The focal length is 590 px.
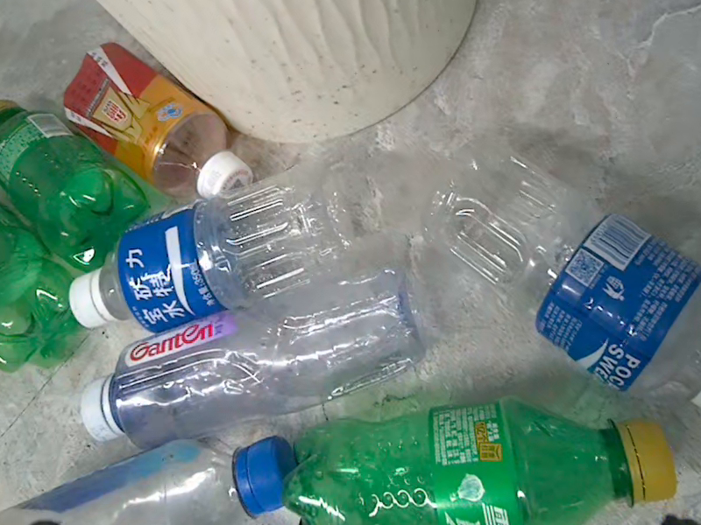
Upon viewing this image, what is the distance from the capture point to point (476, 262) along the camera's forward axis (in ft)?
1.08

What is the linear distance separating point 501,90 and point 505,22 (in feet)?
0.16

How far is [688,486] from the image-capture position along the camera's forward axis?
0.27m

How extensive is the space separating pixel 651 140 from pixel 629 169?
20 millimetres

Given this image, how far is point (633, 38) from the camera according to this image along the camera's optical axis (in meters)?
0.34

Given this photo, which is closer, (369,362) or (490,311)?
(369,362)

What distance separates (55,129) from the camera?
0.38 meters

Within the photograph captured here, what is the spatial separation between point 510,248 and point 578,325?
3.00 inches

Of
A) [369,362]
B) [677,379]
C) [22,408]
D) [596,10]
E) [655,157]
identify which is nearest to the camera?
[677,379]

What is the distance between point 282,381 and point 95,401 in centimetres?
10.6

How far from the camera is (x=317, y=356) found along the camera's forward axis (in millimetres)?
288

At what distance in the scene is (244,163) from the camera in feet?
1.16

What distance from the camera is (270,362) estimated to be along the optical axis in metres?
0.29

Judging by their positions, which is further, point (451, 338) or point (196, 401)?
point (451, 338)

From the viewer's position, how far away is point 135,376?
0.31 meters

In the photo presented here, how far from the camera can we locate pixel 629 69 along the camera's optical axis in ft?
1.11

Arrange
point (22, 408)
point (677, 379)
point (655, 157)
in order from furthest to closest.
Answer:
1. point (22, 408)
2. point (655, 157)
3. point (677, 379)

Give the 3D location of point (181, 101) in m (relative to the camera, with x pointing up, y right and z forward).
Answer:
(0.092, -0.102, 0.355)

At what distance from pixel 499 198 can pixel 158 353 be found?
0.651 ft

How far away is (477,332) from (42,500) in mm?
230

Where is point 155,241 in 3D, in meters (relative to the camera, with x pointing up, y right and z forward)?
(0.012, -0.102, 0.312)

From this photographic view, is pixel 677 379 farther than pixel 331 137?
No

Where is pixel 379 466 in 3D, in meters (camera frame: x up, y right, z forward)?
(-0.079, 0.013, 0.256)
